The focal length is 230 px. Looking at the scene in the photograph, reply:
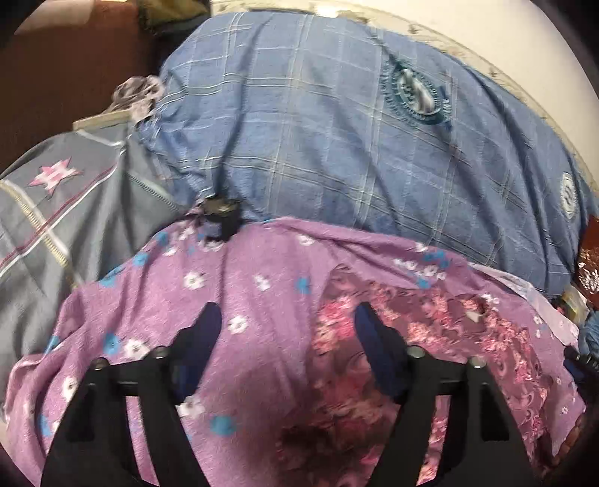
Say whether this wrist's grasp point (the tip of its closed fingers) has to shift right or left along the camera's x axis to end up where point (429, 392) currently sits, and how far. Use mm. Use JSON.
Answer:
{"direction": "right", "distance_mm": 44}

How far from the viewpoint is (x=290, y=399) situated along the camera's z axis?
15.3 cm

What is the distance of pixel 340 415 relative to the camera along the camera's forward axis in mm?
142

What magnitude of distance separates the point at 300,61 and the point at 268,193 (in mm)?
240

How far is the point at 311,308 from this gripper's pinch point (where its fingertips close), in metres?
0.108

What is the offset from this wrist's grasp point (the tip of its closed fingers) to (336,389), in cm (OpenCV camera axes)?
(4.0, 8.4, 3.0)

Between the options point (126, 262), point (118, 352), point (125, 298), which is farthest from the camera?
point (126, 262)

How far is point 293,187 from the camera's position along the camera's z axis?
350 millimetres

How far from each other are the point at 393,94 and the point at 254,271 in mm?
351

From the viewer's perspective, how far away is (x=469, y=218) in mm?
310

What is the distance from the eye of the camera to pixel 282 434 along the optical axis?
129 millimetres

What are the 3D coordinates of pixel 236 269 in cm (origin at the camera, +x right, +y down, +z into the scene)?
(-6.0, 2.8, 26.6)

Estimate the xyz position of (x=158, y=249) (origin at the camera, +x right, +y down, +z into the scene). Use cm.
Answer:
(-16.4, 0.5, 26.0)

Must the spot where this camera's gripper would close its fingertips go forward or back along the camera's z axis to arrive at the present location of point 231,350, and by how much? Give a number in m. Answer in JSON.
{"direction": "forward", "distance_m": 0.052}

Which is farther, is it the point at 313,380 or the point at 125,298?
the point at 125,298

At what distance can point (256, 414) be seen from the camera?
140 millimetres

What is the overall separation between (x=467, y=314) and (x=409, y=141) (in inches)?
11.02

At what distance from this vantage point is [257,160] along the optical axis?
348 mm

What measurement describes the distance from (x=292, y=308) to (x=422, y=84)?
405mm

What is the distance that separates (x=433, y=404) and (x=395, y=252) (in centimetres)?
29.8

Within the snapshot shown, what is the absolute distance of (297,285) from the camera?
255mm

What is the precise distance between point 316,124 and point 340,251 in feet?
0.654

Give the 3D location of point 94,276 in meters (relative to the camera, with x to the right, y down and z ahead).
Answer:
(-0.219, 0.036, 0.192)

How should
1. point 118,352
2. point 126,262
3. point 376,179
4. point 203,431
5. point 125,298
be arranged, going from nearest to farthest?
point 203,431, point 118,352, point 125,298, point 126,262, point 376,179

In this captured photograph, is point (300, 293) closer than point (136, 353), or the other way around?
point (136, 353)

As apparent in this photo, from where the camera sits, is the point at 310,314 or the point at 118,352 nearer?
the point at 118,352

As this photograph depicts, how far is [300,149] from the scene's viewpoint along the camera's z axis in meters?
0.334
